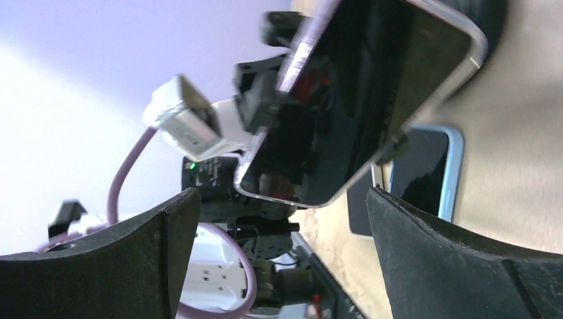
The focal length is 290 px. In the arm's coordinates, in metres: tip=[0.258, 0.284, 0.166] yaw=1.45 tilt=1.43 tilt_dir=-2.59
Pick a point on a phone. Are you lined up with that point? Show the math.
Phone: at (400, 51)
Spot straight below the gripper: (519, 187)
Gap right in the picture ≈ 0.036 m, ignoring height (the point only appears left of the landing spot because of the viewpoint)
Gap up in the picture ≈ 0.064 m
Picture right, in the arm's axes = (cos(yaw), sin(yaw)) = (cos(1.45), sin(1.45)) = (0.121, 0.993)
Picture up, in the arm's axes = (-sin(yaw), cos(yaw)) = (-0.993, 0.121)
Move = gap right · picture right + gap up · picture up = 0.036 · (0.121, 0.993) + 0.064 · (-0.993, 0.121) = (-0.059, 0.043) m
New position = tip + move = (0.258, 0.284) + (-0.059, 0.043) = (0.199, 0.327) m
Length of the move = √((-0.059)² + 0.043²) = 0.073 m
Lined up (within 0.02 m)? 0.073 ≥ 0.02, so no
